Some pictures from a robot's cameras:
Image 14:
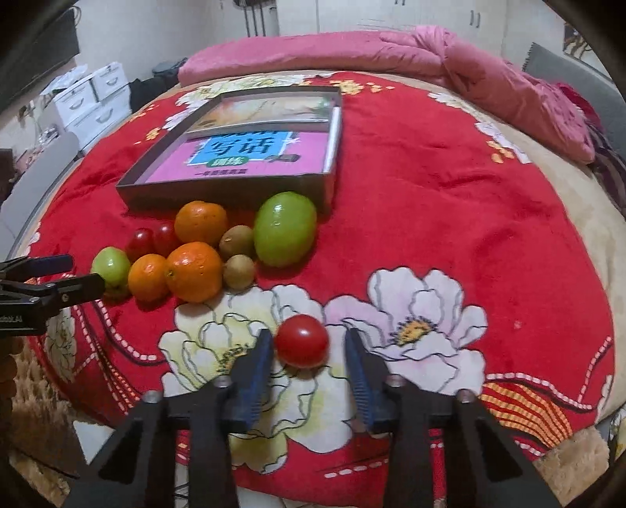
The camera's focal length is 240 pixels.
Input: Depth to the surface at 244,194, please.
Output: About 17.7 centimeters.
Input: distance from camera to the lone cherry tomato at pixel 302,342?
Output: Estimated at 11.6 centimeters.
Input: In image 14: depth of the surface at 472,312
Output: 13.0 centimeters, roughly.
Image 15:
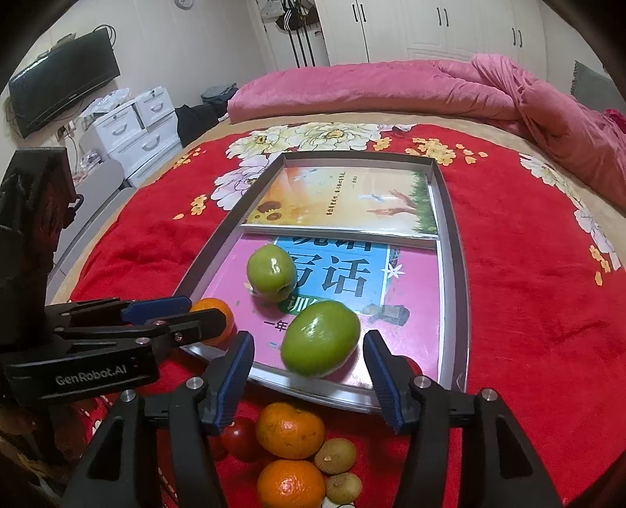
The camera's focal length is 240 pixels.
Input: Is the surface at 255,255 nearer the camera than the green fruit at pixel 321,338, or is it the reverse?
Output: The green fruit at pixel 321,338 is closer to the camera.
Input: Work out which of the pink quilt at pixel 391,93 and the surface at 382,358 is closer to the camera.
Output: Going with the surface at 382,358.
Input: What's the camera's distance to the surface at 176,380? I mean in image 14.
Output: 12.4 centimeters, roughly.
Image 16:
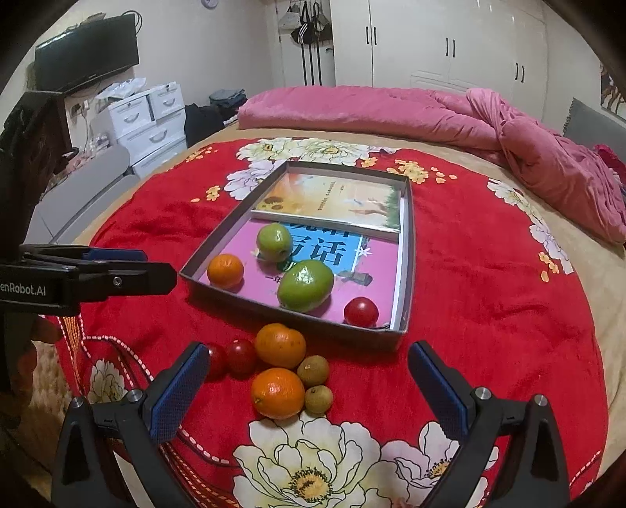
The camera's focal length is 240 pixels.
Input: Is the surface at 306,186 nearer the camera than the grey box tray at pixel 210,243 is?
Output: No
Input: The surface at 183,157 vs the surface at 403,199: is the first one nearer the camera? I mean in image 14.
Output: No
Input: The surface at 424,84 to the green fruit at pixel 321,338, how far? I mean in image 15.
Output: Approximately 71.4 centimeters.
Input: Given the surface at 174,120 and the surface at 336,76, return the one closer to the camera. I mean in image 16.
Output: Closer: the surface at 174,120
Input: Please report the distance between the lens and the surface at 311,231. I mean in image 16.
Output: 30.8 centimeters from the camera.
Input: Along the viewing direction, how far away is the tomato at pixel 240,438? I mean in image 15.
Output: That's 12.3 centimeters.
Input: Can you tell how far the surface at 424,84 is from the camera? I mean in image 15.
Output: Depth: 45.0 centimeters.
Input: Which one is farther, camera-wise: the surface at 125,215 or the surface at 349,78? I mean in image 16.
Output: The surface at 349,78 is more distant.
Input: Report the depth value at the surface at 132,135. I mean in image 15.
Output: 90.8 centimeters from the camera.
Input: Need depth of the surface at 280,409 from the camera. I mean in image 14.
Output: It's roughly 11.4 centimeters from the lens.
